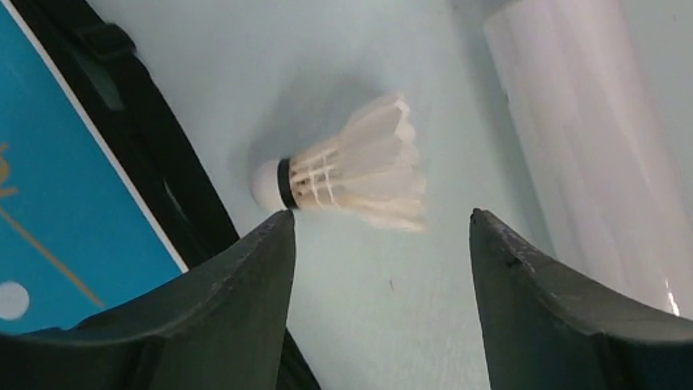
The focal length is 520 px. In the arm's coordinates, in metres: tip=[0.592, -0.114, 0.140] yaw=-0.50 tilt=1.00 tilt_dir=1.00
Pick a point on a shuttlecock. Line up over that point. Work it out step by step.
Shuttlecock: pixel (349, 177)
Spot straight below the gripper: (358, 224)
Offset right in the picture ≈ -0.005 m
Offset up in the picture ≈ 0.024 m
Picture right, in the arm's axes = (cos(yaw), sin(yaw)) = (cos(-0.50), sin(-0.50)) = (0.878, -0.479)
Picture up, in the arm's axes = (-sin(yaw), cos(yaw)) = (0.479, 0.878)
Move = offset right · picture right + offset up · picture up = -0.005 · (0.878, -0.479) + 0.024 · (0.479, 0.878) = (0.007, 0.023) m
Target = tip + move = (0.592, -0.114) + (0.007, 0.023) = (0.599, -0.091) m
Distance to move = √(0.007² + 0.023²) = 0.024 m
Lined up already (within 0.02 m)? 0.024 ≥ 0.02, so no
